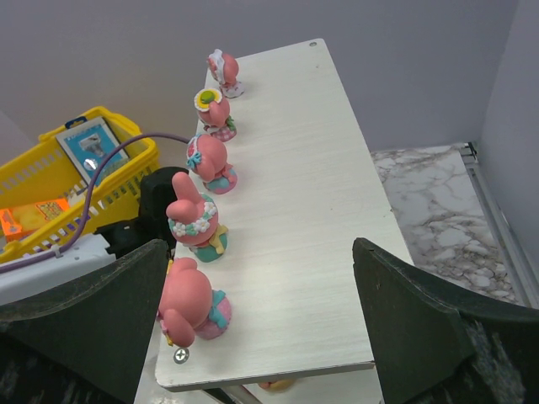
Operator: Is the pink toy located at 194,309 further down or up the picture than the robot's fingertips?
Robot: down
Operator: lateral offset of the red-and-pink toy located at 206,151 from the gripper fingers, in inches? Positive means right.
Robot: -2.1
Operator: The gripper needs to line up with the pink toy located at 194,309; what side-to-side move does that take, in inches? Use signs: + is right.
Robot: -1.7
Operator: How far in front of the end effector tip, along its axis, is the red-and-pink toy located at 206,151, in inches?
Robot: 6.2
